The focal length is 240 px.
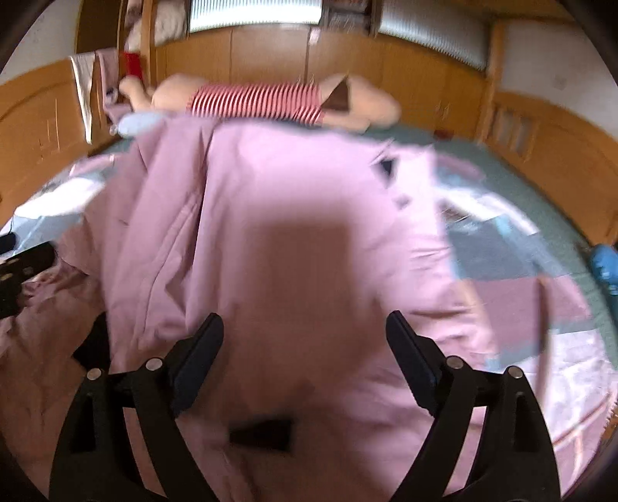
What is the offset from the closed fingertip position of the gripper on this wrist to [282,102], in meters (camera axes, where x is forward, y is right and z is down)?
(0.648, -0.089, -0.608)

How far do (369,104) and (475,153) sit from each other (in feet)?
2.10

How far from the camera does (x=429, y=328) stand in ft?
0.58

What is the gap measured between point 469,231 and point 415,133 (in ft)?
2.71

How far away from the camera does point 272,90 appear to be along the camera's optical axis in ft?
2.59

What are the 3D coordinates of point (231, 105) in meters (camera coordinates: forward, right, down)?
(0.774, -0.291, -0.574)

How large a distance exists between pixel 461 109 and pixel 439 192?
3.562 ft

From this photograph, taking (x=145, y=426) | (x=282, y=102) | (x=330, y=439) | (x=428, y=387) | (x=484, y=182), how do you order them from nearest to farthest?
(x=145, y=426)
(x=428, y=387)
(x=330, y=439)
(x=484, y=182)
(x=282, y=102)

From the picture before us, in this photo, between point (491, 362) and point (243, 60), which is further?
point (243, 60)

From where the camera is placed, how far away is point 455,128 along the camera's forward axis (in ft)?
3.48

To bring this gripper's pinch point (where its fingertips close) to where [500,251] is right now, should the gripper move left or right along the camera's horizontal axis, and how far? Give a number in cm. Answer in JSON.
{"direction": "right", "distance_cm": 34.4}

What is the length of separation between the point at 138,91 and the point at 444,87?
1.56m

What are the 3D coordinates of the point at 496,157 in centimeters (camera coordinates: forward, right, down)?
(92.1, 105.0, -52.2)

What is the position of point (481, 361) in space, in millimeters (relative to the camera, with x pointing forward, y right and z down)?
(174, 178, 111)

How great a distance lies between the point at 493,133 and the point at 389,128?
0.71m

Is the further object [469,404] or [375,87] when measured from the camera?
[375,87]

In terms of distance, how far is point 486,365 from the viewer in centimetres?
17.1

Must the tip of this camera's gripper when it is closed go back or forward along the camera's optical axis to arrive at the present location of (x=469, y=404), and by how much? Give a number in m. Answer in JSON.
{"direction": "back", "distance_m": 0.082}

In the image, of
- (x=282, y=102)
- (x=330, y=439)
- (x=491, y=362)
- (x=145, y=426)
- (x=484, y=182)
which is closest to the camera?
(x=145, y=426)

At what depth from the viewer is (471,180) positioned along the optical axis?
1.829ft

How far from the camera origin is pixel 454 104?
3.161 feet

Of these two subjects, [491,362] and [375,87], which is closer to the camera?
[491,362]

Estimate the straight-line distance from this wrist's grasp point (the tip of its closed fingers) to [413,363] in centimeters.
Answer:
6.5

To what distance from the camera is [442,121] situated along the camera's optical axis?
1.05 meters

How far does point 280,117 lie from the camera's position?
31.78 inches

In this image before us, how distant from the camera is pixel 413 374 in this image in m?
0.08

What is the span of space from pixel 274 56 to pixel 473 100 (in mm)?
1147
